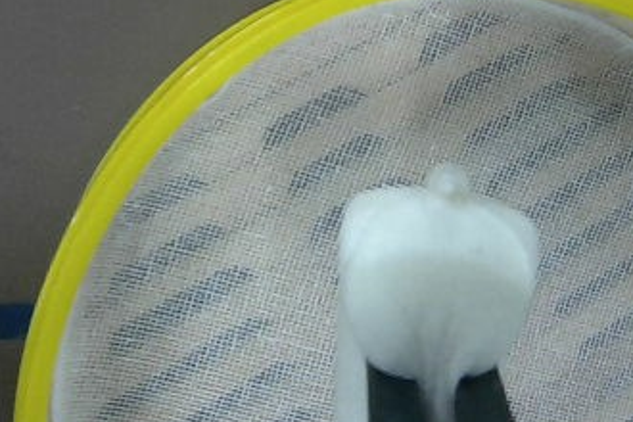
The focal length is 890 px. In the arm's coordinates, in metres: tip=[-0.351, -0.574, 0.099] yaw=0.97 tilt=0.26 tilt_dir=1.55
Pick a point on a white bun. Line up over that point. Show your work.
White bun: pixel (432, 271)
Spot straight below the gripper: (339, 298)
Gap right in the picture ≈ 0.002 m
Gap up in the picture ≈ 0.023 m
Picture right, in the arm's axes = (cos(yaw), sin(yaw)) = (cos(0.97), sin(0.97)) = (0.565, 0.825)
Picture up, in the arm's axes = (-sin(yaw), cos(yaw)) = (-0.825, 0.565)
Move = gap right * picture right + gap up * picture up = 0.002 * (0.565, 0.825) + 0.023 * (-0.825, 0.565) = (-0.018, 0.015) m
Goal = tip + move = (-0.351, -0.574) + (-0.018, 0.015) = (-0.369, -0.559) m
Length of the move = sqrt((-0.018)^2 + 0.015^2) = 0.023 m
Lined up to begin with (within 0.02 m)? 0.023 >= 0.02, so no
